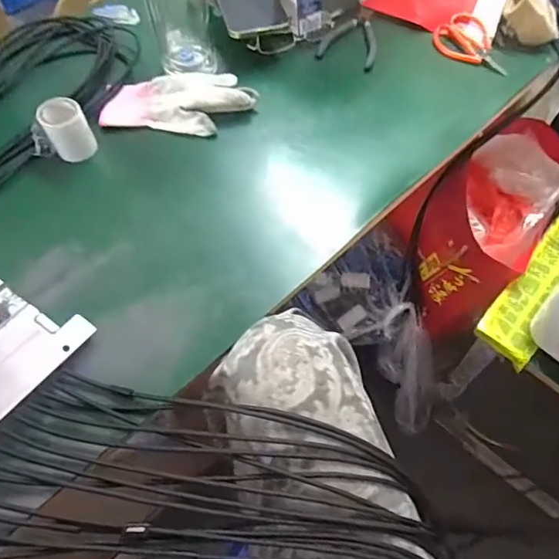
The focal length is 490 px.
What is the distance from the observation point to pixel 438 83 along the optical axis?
61.5 cm

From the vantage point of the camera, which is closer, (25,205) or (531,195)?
(25,205)

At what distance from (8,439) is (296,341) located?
9.14 inches

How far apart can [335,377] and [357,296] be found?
43.6 cm

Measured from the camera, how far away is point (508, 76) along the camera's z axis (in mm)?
602

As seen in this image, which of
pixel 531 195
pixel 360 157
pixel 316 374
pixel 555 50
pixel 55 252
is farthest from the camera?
pixel 531 195

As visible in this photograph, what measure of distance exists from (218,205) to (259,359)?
0.719 feet

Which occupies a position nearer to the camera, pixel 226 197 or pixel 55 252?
pixel 55 252

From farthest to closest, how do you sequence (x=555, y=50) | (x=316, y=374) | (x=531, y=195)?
(x=531, y=195) → (x=555, y=50) → (x=316, y=374)

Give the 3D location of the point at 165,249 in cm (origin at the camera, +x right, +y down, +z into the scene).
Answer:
(-11.6, -3.1, 53.3)

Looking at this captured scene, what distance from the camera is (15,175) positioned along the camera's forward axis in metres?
0.556

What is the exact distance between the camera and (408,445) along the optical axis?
3.156 ft

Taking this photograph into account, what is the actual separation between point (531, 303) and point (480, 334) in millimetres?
91

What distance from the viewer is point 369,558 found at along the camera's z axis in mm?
374

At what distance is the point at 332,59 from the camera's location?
634 millimetres

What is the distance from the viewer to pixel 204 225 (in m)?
0.548

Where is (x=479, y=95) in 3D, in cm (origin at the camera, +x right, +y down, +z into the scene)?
(25.5, -23.1, 59.2)

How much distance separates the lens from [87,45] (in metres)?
0.634

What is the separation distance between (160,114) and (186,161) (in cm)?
5.5

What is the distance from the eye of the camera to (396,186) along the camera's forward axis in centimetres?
52.4

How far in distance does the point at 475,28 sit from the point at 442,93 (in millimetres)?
125

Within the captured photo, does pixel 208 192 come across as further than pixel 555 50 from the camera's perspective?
No

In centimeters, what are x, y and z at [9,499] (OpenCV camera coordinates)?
(-19.8, 16.5, 38.5)
